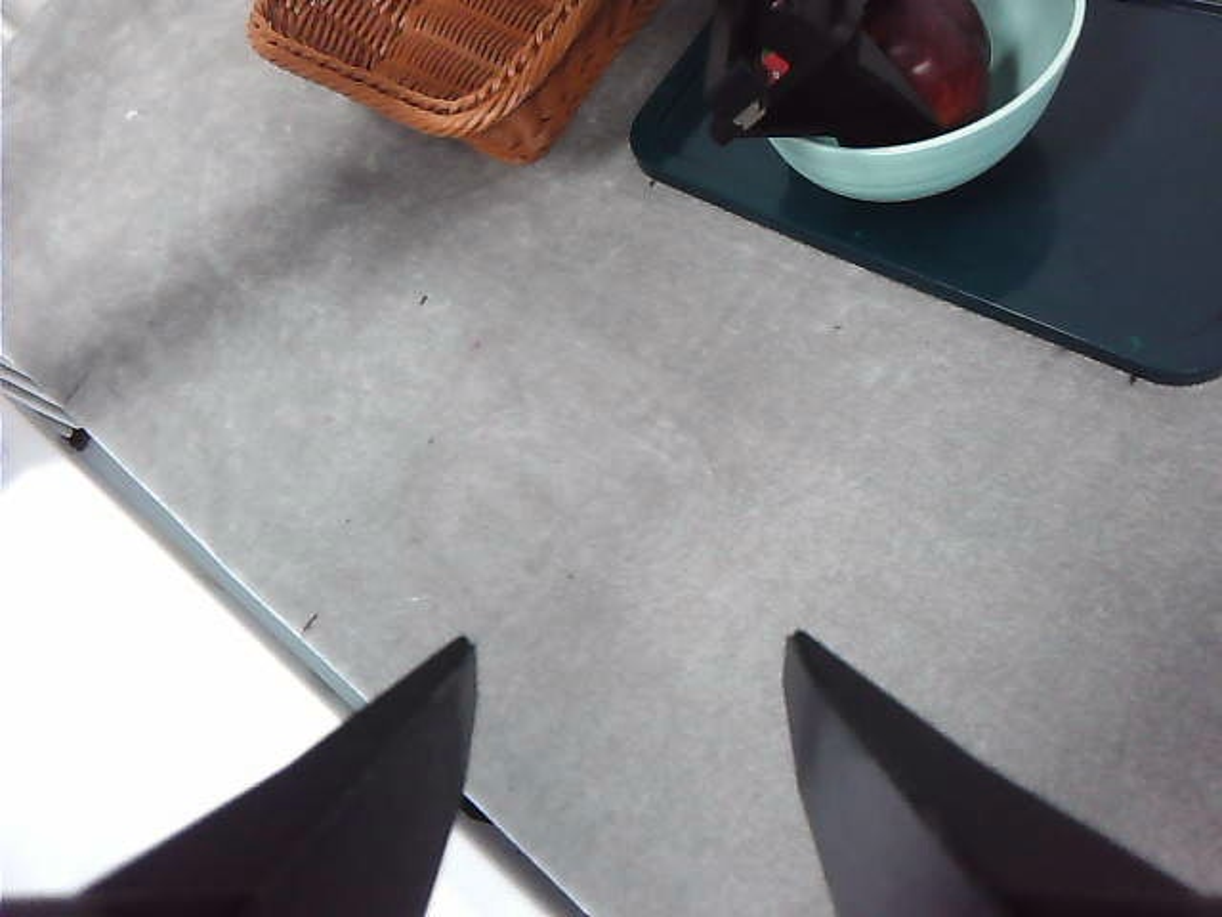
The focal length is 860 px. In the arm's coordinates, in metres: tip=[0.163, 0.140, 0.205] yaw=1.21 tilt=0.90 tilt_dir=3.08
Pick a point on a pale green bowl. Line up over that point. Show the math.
Pale green bowl: at (1033, 33)
Where the gripper would land: (826, 795)
Offset right in the image ~ 0.108 m
Offset up in the image ~ 0.253 m
Image right, in the arm's axes = (cos(yaw), sin(yaw)) = (cos(1.21), sin(1.21)) = (0.353, 0.936)
Image up, in the arm's axes = (-sin(yaw), cos(yaw)) = (-0.936, 0.353)
Move = offset right * image right + offset up * image up = 0.108 * (0.353, 0.936) + 0.253 * (-0.936, 0.353) = (-0.199, 0.190) m
New position = tip + move = (0.163, 0.140) + (-0.199, 0.190) = (-0.036, 0.330) m
Length of the move = sqrt((-0.199)**2 + 0.190**2) = 0.275 m
Lined up to begin with (within 0.02 m)? 0.275 >= 0.02, so no
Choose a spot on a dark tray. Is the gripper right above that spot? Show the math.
Dark tray: at (1083, 243)
Where the gripper would land: (826, 795)
Offset right in the image ~ 0.113 m
Offset up in the image ~ 0.185 m
Image right, in the arm's axes = (cos(yaw), sin(yaw)) = (cos(1.21), sin(1.21)) = (0.353, 0.936)
Image up, in the arm's axes = (-sin(yaw), cos(yaw)) = (-0.936, 0.353)
Move = offset right * image right + offset up * image up = 0.113 * (0.353, 0.936) + 0.185 * (-0.936, 0.353) = (-0.133, 0.171) m
New position = tip + move = (0.163, 0.140) + (-0.133, 0.171) = (0.030, 0.311) m
Length of the move = sqrt((-0.133)**2 + 0.171**2) = 0.217 m
Lined up (within 0.02 m)? 0.217 >= 0.02, so no
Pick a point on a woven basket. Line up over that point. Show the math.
Woven basket: at (434, 75)
Where the gripper would land: (826, 795)
Offset right in the image ~ -0.166 m
Offset up in the image ~ 0.363 m
Image right, in the arm's axes = (cos(yaw), sin(yaw)) = (cos(1.21), sin(1.21)) = (0.353, 0.936)
Image up, in the arm's axes = (-sin(yaw), cos(yaw)) = (-0.936, 0.353)
Move = offset right * image right + offset up * image up = -0.166 * (0.353, 0.936) + 0.363 * (-0.936, 0.353) = (-0.398, -0.027) m
New position = tip + move = (0.163, 0.140) + (-0.398, -0.027) = (-0.235, 0.113) m
Length of the move = sqrt((-0.398)**2 + (-0.027)**2) = 0.399 m
Lined up to begin with (within 0.02 m)? 0.399 >= 0.02, so no
